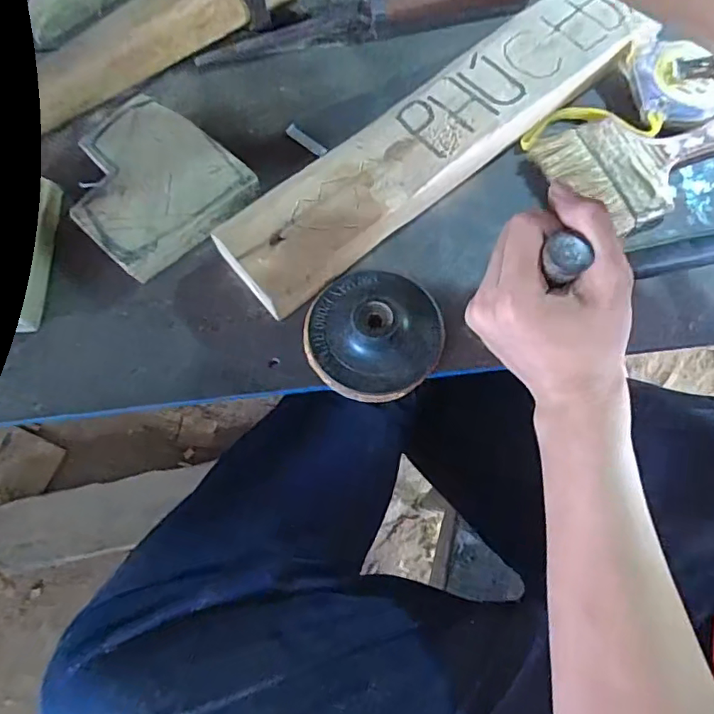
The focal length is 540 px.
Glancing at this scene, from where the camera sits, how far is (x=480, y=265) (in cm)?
38.4

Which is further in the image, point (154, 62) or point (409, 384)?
point (154, 62)

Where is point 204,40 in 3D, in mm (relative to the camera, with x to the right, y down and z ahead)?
(-124, -258, 437)

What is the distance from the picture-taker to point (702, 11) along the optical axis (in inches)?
9.44

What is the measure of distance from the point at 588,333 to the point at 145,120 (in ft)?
1.112

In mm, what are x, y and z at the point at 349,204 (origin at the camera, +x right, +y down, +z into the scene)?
(-5, -101, 356)

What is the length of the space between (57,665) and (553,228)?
37.8cm

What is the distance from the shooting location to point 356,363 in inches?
13.76

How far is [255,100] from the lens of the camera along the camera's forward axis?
43.0cm

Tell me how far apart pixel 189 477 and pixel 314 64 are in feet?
2.622

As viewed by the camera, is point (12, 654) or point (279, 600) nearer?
point (279, 600)

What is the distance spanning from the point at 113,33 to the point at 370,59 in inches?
8.11

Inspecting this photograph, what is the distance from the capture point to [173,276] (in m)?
0.380

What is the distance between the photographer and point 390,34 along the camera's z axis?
0.446m

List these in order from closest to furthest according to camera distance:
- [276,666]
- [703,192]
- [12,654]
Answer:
[276,666] < [703,192] < [12,654]

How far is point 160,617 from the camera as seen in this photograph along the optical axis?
0.329m

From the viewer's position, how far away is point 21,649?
3.129ft

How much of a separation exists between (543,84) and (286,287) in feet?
0.786

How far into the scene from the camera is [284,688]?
0.311 m

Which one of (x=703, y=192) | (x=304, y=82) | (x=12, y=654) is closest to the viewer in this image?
(x=703, y=192)

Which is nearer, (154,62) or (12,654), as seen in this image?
(154,62)

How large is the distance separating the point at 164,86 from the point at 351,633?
1.395 ft

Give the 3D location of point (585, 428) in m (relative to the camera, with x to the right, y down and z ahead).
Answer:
(0.127, 0.040, 0.299)
